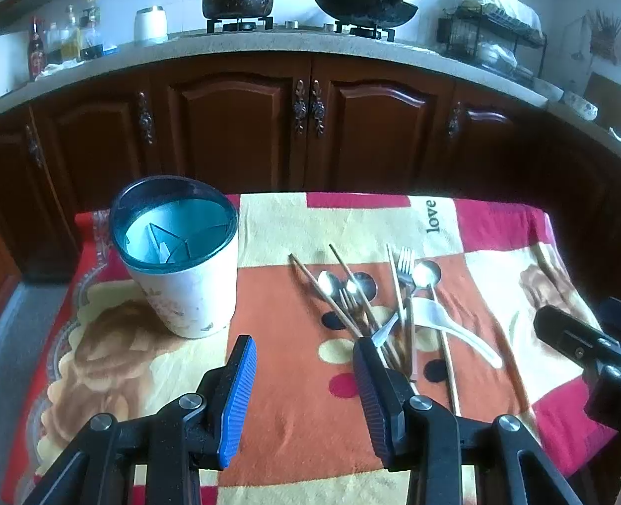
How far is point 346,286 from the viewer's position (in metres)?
0.368

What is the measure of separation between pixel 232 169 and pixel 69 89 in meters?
0.542

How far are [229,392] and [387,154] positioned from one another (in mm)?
847

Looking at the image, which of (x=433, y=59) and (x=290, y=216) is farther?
(x=433, y=59)

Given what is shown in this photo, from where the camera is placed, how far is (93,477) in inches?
1.64

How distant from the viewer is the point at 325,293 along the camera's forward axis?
35.5 cm

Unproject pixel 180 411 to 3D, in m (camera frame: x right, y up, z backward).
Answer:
(-0.036, -0.044, -0.071)

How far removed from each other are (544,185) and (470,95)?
1.317ft

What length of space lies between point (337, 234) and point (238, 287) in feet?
0.511

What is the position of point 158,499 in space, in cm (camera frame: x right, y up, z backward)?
(-3.1, -5.0, -4.1)

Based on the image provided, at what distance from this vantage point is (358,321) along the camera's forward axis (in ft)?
1.115

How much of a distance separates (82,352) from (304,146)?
695 millimetres

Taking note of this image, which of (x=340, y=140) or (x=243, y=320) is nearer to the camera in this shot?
(x=243, y=320)

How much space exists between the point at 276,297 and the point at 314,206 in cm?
14.6

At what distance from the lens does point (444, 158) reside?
0.847m

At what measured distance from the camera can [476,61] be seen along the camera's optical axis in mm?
919

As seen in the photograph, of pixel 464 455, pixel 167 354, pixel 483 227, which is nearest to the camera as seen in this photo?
pixel 464 455

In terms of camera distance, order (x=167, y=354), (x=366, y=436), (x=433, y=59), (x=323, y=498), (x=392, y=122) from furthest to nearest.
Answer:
(x=392, y=122) > (x=433, y=59) > (x=167, y=354) > (x=366, y=436) > (x=323, y=498)

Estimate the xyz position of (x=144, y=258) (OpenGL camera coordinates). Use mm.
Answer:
(-168, -4, -279)

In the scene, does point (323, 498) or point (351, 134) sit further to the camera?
point (351, 134)

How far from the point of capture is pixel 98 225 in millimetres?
392

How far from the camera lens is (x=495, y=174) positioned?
0.893m

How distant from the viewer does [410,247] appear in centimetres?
43.5
